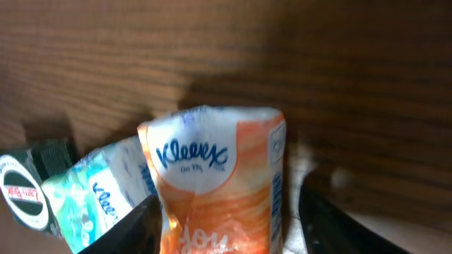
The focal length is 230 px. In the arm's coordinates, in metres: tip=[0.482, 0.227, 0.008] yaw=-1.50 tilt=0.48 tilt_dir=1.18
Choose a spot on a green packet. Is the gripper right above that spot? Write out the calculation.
Green packet: at (38, 161)
Where the gripper would land: (223, 210)
Error right in the picture ~ -0.124 m
Error up in the picture ~ 0.002 m
Picture right, in the arm's axes = (cos(yaw), sin(yaw)) = (cos(-1.50), sin(-1.50)) = (0.071, -0.997)
Picture up, in the arm's axes = (-sin(yaw), cos(yaw)) = (0.997, 0.071)
Move = error right * picture right + error up * picture up = -0.124 * (0.071, -0.997) + 0.002 * (0.997, 0.071) = (-0.007, 0.124) m
Target = tip + move = (0.482, 0.227) + (-0.007, 0.124) = (0.475, 0.351) m
Length of the move = sqrt((-0.007)**2 + 0.124**2) = 0.124 m
Lined up (within 0.02 m)? 0.124 >= 0.02, so no
